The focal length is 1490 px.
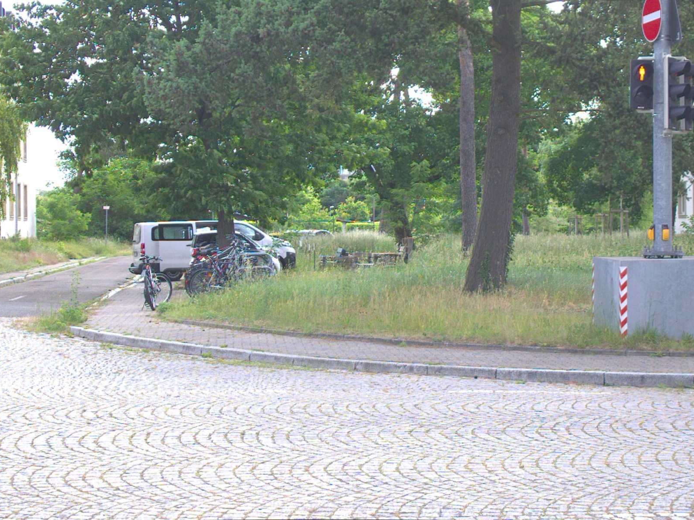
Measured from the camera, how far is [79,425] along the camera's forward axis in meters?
11.3

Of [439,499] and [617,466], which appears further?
[617,466]

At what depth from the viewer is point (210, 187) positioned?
38086 millimetres

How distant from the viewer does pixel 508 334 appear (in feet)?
59.7

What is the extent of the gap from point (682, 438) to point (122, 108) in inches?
1069

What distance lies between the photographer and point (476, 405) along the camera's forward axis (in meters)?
12.7

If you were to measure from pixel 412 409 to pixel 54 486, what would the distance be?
13.8 feet

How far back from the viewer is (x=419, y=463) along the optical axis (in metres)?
9.60

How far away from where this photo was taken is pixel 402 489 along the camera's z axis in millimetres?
8725

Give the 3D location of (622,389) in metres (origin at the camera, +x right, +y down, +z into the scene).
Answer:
(2.84, 1.32, 15.36)

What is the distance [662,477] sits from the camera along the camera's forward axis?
29.5 feet

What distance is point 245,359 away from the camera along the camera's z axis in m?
18.4

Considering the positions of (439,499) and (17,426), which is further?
(17,426)

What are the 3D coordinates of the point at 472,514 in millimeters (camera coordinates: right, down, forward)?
(669, 1355, 7979)

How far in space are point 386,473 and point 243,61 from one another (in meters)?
12.7

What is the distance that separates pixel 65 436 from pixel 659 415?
471 cm

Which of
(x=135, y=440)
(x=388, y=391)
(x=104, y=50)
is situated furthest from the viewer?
(x=104, y=50)

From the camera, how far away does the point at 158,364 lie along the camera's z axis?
17235 millimetres

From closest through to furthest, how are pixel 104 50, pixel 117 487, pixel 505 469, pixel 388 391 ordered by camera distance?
pixel 117 487, pixel 505 469, pixel 388 391, pixel 104 50

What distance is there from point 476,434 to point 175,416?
257 cm

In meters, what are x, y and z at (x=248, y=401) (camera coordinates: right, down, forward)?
(-0.86, 1.24, 12.99)

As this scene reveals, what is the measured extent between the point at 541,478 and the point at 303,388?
546 centimetres

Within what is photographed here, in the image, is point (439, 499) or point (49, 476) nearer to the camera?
point (439, 499)
